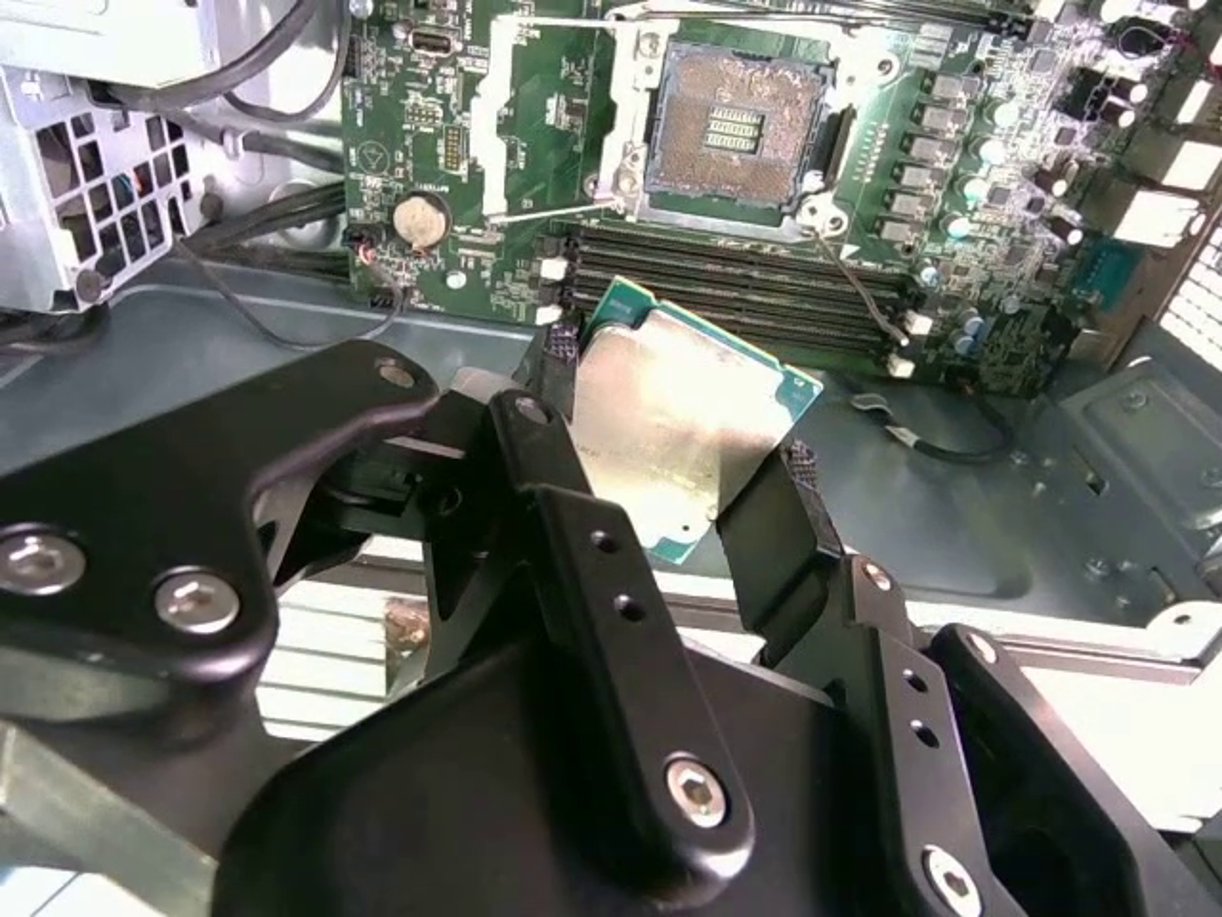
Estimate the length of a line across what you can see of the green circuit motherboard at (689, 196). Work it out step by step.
Real size ~ 30.8 cm
Opposite edges: (348, 196), (1201, 196)
Size in pixels = 1201 - 348 = 853 px
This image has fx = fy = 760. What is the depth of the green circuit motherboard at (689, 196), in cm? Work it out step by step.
Distance = focal length * real size / size in pixels = 760 * 30.8 / 853 = 27.4 cm
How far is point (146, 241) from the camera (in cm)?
27.3
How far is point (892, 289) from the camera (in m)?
0.306
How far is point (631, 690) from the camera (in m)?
0.070
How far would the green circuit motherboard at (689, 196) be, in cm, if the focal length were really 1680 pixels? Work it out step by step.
Distance = focal length * real size / size in pixels = 1680 * 30.8 / 853 = 60.7 cm
